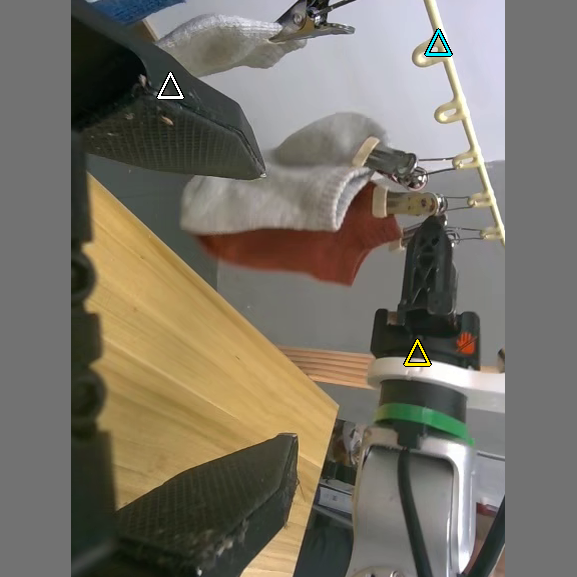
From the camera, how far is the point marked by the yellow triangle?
about 21.8cm
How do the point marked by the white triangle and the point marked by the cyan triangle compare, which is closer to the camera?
the point marked by the white triangle
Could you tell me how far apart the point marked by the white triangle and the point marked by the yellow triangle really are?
about 19.1cm
